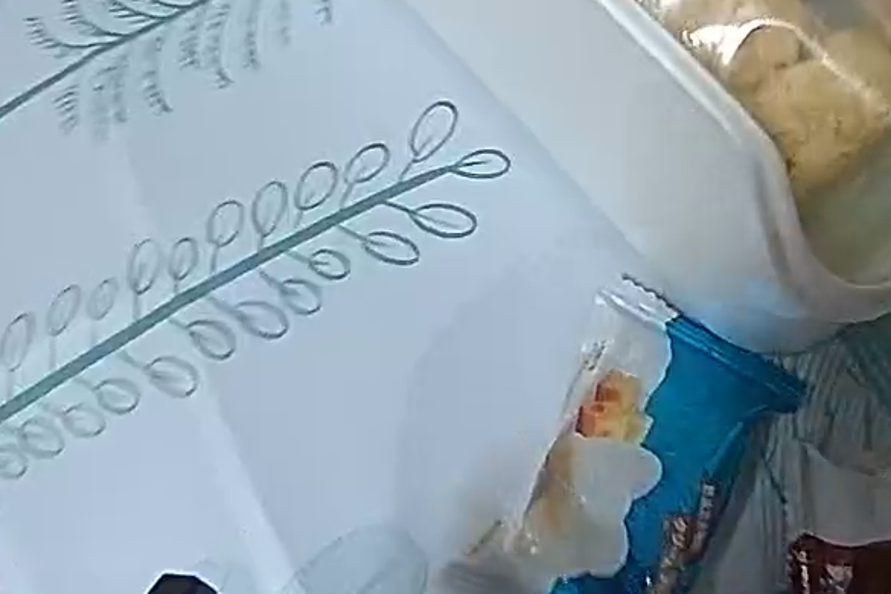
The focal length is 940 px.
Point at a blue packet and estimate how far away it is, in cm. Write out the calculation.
Location: (664, 404)
Edges: (549, 453), (715, 529)
Size in pixels = √((715 − 549)² + (529 − 453)²) = 183 px
Real size ≈ 3.6 cm
Distance = focal length × real size / size in pixels = 940 × 3.6 / 183 = 18.5 cm
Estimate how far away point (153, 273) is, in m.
0.211
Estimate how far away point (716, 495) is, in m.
0.185
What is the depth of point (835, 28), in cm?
18.3
